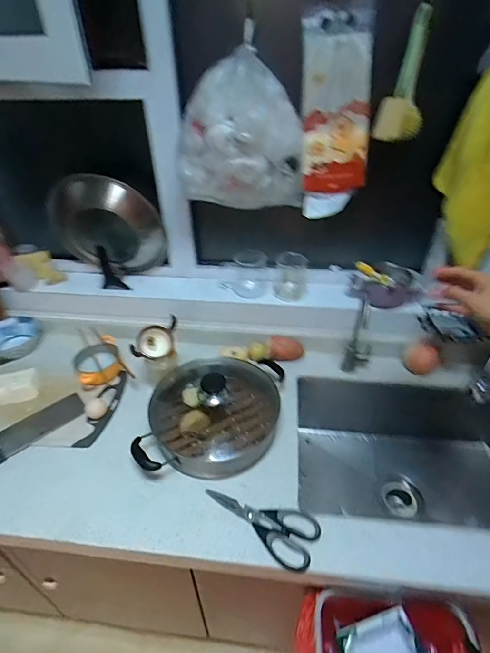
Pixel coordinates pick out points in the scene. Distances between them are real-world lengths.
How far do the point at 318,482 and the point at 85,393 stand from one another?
24.23 inches

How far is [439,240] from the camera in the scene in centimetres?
89.3

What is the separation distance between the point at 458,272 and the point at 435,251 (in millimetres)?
408

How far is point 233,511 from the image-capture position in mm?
657

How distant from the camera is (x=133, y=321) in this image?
1.00 metres

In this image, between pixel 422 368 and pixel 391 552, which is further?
pixel 422 368

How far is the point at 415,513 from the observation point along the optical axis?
890 mm

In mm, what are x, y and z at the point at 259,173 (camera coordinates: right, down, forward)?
(29, -309, 740)

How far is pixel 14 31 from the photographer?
62.1 cm

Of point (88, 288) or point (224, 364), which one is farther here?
point (88, 288)

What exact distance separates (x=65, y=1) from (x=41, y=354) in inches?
30.26

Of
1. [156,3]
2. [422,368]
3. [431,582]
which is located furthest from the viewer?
[422,368]

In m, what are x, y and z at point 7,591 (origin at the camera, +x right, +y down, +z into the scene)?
(-0.671, 0.750, 1.035)

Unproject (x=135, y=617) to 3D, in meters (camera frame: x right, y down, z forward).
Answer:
(-0.292, 0.779, 0.979)

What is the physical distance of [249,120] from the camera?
671 millimetres

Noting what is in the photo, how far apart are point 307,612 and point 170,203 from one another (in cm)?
87.9

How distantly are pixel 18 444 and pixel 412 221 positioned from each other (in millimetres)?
1065

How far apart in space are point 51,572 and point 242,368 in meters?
0.66

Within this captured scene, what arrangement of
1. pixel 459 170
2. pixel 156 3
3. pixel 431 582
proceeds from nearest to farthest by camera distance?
pixel 431 582
pixel 156 3
pixel 459 170

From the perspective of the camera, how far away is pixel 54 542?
62.9 centimetres

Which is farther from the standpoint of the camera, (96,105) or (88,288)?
(88,288)

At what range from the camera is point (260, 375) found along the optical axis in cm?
82.5

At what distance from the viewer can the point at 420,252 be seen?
1.07 m
